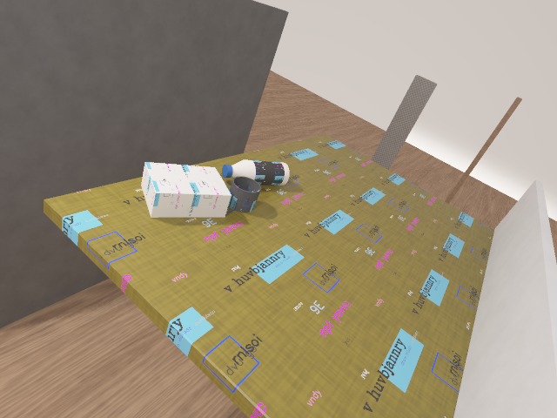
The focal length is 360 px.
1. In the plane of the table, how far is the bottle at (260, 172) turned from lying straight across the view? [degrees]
29
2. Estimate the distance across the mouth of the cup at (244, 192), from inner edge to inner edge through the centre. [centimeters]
5.7
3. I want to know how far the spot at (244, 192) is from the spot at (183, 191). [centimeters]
13.0
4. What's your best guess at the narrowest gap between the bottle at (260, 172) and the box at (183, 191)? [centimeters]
4.3
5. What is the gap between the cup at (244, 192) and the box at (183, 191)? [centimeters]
2.1
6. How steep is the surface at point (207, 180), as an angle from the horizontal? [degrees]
0
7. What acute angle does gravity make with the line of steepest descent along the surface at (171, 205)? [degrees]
0
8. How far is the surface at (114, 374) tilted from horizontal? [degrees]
0
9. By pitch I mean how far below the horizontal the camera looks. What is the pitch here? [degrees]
30
